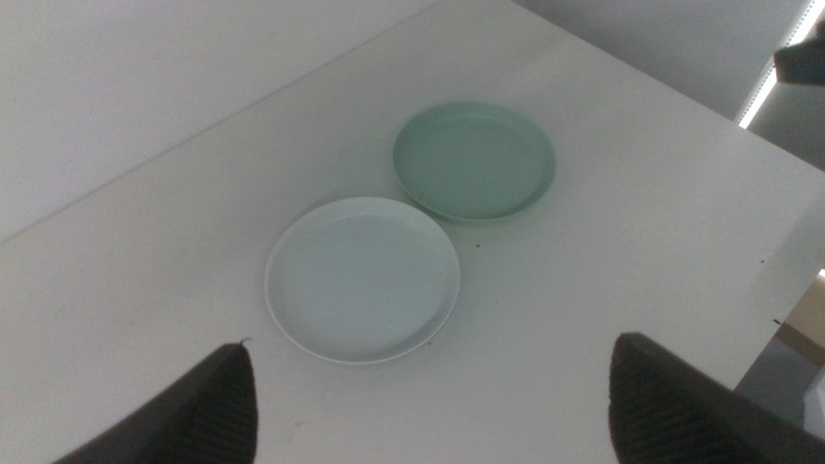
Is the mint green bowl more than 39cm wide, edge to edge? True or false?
false
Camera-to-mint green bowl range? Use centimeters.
Depth: 66.6cm.
